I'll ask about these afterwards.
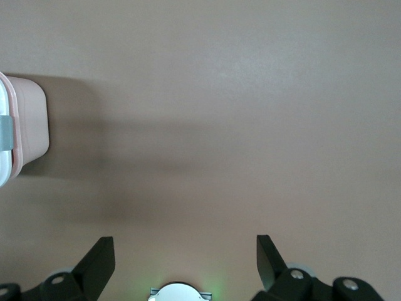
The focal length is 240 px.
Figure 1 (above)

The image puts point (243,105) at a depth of 23.1 in.
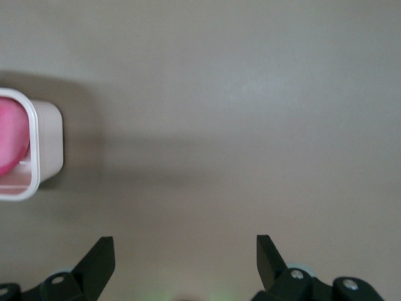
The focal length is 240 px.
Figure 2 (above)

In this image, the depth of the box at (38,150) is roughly 19.8 in.
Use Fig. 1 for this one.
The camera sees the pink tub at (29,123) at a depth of 20.6 in.
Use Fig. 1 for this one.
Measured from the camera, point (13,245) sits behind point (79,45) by 5.6 in.
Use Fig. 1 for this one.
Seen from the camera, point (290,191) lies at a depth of 25.0 in.
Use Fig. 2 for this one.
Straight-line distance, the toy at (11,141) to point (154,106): 12.6 in.
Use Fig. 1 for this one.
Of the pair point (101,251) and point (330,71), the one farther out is point (330,71).
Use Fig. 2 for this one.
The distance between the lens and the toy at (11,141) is 20.5 in.
